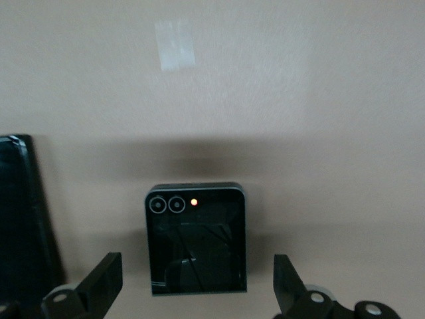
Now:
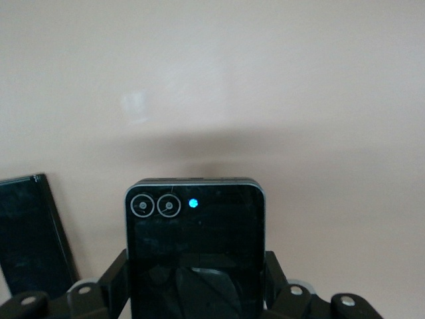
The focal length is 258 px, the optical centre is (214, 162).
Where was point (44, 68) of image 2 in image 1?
out of view
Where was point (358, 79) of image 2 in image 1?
out of view
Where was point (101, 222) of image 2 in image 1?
[106, 214]
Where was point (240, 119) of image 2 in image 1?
[321, 78]
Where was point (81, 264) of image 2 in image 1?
[71, 272]
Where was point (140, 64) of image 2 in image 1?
out of view
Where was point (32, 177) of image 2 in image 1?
[10, 139]
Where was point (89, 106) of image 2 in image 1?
[104, 40]
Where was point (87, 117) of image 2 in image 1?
[100, 56]
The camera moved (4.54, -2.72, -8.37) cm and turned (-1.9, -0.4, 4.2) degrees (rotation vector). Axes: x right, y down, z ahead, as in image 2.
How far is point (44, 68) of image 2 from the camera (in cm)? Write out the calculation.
Match in image 1: out of view, so can't triangulate
Depth ≈ 24.7 cm
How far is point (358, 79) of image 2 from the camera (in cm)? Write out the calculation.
Match in image 1: out of view, so can't triangulate
Depth ≈ 25.6 cm
